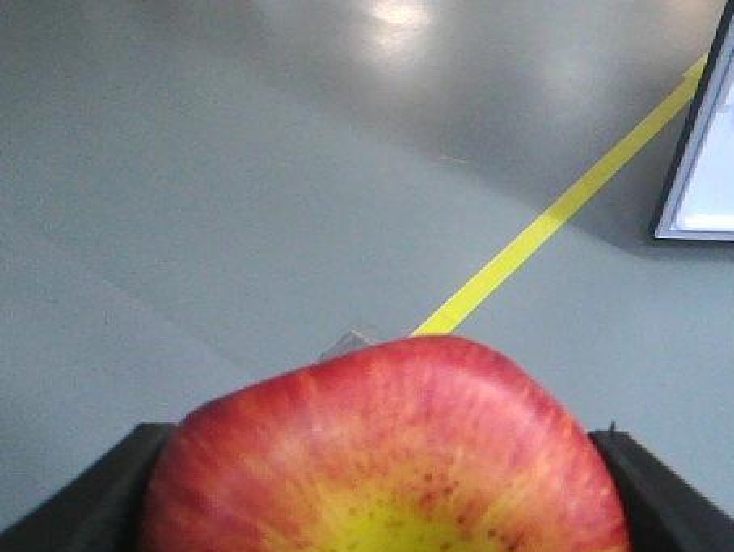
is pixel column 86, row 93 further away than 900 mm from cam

Yes

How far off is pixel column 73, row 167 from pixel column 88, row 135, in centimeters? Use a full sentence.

A straight line from pixel column 88, row 135 to pixel column 73, row 167 would be 14.2 cm long.

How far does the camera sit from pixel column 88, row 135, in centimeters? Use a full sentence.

The camera sees pixel column 88, row 135 at a depth of 202.8 cm.

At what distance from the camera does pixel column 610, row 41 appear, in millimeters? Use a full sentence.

In this image, the depth of pixel column 610, row 41 is roughly 2480 mm.

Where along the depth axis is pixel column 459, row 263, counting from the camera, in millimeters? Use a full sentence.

Measured from the camera, pixel column 459, row 263 is 1692 mm away.

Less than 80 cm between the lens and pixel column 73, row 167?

No

